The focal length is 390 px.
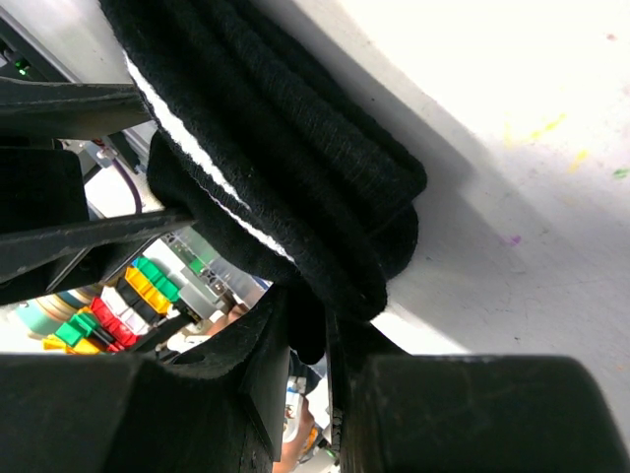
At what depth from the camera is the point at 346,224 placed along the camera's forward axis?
3.20 inches

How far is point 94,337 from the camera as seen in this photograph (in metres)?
1.627

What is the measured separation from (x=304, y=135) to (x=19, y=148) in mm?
144

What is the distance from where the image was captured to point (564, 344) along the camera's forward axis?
0.267ft

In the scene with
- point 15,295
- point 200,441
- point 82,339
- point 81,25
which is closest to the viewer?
point 200,441

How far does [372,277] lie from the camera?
0.089 m

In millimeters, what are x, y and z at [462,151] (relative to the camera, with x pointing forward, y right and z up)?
(61, 22, 13)

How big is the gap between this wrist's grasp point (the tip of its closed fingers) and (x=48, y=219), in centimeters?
11.6

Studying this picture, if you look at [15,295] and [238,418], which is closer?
[238,418]

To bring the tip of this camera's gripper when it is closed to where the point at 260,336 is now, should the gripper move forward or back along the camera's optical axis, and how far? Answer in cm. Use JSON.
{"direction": "back", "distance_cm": 6.2}

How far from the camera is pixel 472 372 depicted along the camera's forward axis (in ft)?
0.108

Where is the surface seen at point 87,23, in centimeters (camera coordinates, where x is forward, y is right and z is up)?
(16.1, -9.9, 8.9)

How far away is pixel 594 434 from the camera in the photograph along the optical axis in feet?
0.097

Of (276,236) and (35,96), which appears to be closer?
(276,236)

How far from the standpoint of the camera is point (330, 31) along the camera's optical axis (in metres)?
0.062

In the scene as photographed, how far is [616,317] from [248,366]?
6.4 cm

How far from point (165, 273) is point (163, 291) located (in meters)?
0.083

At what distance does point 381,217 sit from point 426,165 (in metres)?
0.016

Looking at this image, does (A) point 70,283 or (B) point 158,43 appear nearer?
(B) point 158,43

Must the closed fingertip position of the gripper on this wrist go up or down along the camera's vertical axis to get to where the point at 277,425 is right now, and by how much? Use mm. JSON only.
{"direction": "down", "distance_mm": 36}

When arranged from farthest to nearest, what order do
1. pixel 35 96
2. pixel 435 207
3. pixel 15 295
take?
pixel 15 295
pixel 35 96
pixel 435 207

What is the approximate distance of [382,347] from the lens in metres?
0.080

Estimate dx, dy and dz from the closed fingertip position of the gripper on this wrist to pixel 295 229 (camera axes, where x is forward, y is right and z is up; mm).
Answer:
(-66, -1, 20)

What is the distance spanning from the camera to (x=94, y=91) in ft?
0.380

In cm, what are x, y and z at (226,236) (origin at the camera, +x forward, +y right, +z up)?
(13.2, -3.3, -0.1)

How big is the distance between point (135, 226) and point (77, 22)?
0.118m

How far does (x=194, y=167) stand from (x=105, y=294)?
6.163 ft
